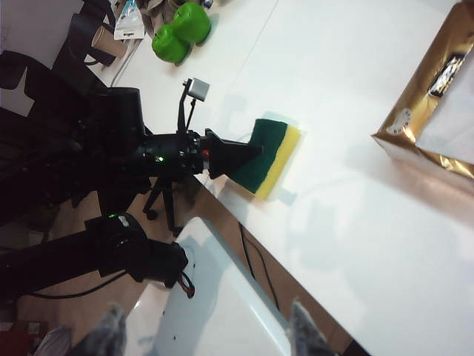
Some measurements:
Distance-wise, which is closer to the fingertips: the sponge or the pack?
pack
